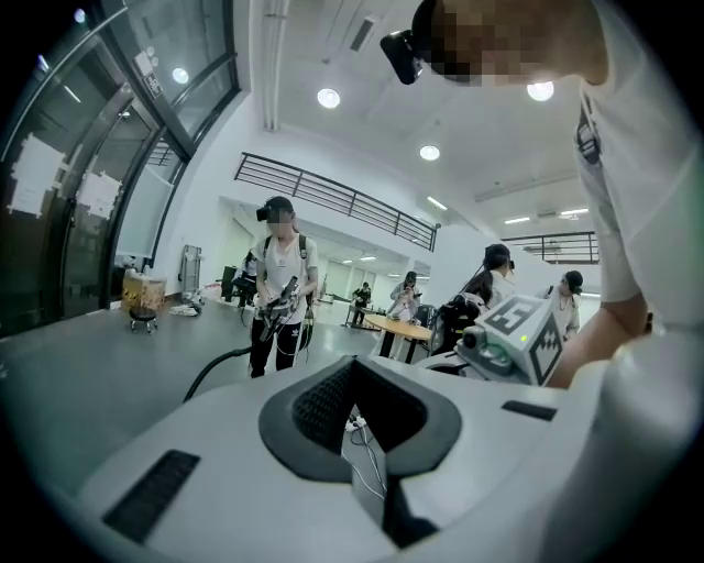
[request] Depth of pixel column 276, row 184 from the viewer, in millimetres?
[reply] 3822 millimetres
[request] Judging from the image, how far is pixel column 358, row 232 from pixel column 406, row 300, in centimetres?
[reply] 272.7 centimetres
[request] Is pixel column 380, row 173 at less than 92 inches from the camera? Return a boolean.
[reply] False
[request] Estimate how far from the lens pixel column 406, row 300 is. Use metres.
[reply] 2.652 metres
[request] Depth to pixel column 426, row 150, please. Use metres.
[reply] 3.886 metres
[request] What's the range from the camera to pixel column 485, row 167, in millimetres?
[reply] 4249 millimetres
